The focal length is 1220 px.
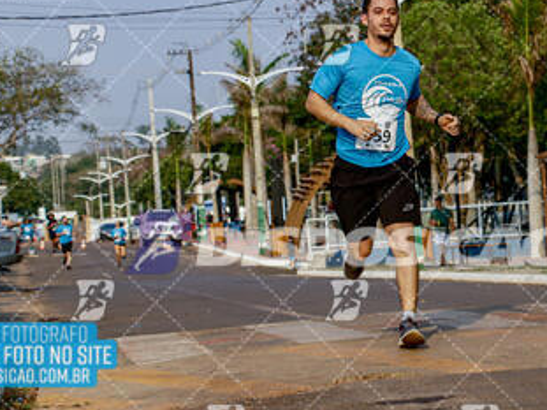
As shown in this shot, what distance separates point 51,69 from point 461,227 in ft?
44.2

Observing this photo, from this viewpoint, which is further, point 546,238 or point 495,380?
point 546,238

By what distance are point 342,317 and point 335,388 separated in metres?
4.93

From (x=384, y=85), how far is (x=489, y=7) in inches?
1471

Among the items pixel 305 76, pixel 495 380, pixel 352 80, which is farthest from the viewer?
pixel 305 76

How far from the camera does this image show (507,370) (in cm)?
688

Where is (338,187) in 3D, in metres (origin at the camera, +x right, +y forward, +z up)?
(0.44, 8.28, 0.12)

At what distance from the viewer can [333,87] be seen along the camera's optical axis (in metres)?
7.96

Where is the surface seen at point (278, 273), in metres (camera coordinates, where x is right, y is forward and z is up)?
(0.12, 28.08, -1.57)

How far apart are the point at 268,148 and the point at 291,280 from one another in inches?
1844

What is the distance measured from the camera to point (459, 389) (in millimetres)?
6248

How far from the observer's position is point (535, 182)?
28042mm

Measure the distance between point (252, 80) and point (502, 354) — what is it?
33.2m

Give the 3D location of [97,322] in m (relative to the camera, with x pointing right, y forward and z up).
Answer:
(-1.99, 14.00, -1.33)

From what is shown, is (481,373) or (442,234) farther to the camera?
(442,234)

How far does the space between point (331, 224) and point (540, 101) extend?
8.94 m

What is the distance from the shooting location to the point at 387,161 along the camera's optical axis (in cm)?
820

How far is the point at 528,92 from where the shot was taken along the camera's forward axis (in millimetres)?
28802

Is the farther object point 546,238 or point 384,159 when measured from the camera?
point 546,238

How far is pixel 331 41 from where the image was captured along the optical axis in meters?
30.4

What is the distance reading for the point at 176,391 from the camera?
24.1 feet

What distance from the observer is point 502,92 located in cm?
3943

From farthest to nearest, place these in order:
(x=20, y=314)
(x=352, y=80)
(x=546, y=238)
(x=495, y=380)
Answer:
(x=546, y=238) → (x=20, y=314) → (x=352, y=80) → (x=495, y=380)
